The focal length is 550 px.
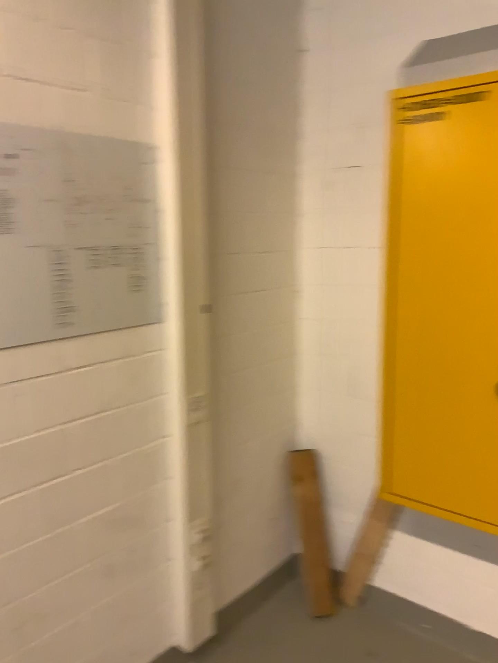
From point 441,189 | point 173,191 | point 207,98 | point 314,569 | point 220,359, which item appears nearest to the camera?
point 441,189

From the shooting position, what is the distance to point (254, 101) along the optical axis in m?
2.13

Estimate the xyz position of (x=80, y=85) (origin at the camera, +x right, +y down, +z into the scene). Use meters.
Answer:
(-0.46, -0.65, 1.51)

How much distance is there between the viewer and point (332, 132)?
6.84 feet

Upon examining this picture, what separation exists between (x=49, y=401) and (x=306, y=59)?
1.56 metres

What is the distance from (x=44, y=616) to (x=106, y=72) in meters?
1.56

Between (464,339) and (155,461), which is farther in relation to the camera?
(155,461)

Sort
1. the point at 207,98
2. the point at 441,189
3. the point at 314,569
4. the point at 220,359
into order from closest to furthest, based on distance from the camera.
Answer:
the point at 441,189
the point at 207,98
the point at 220,359
the point at 314,569

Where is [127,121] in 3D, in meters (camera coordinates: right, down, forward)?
(-0.36, -0.60, 1.64)

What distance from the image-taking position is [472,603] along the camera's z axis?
2.00 m

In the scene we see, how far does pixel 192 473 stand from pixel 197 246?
828 millimetres

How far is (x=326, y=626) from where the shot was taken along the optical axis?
7.26ft

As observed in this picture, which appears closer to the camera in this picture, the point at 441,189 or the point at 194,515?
the point at 441,189

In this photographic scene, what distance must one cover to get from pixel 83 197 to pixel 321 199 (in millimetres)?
969

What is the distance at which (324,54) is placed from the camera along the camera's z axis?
2.06 m

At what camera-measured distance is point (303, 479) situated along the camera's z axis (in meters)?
2.34

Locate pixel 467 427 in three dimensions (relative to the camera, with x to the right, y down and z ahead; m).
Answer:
(0.63, 0.30, 1.60)

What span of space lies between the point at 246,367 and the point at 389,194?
935mm

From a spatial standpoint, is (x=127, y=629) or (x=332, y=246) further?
(x=332, y=246)

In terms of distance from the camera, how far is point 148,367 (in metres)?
1.79

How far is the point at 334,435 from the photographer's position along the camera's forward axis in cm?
227

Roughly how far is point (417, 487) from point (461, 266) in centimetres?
69

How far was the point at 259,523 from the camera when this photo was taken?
2428 mm
